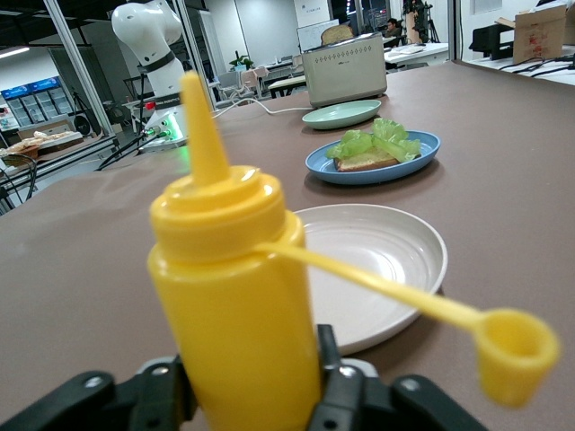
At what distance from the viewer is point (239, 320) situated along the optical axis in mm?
90

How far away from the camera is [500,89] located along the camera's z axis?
80.5 cm

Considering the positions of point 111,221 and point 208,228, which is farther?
point 111,221

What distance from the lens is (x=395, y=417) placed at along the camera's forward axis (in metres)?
0.102

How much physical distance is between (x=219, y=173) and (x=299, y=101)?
1.332 m

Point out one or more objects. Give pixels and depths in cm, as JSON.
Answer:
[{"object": "bottle", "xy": [234, 306], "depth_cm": 8.8}]

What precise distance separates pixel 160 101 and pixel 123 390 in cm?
112.8

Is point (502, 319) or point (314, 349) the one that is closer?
point (502, 319)

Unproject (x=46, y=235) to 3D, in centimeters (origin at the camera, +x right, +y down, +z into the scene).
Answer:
(-39.9, 3.1, 56.4)

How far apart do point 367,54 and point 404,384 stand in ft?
3.600

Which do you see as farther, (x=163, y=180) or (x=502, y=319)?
(x=163, y=180)

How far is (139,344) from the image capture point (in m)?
0.276

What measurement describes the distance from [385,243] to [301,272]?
0.240m

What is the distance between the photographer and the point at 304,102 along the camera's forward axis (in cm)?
129.8

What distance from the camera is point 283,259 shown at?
88 mm

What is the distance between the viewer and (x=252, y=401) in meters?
0.103

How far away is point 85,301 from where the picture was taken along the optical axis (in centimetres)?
35.5

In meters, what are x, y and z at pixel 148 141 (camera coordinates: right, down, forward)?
(-0.438, -0.234, 1.074)
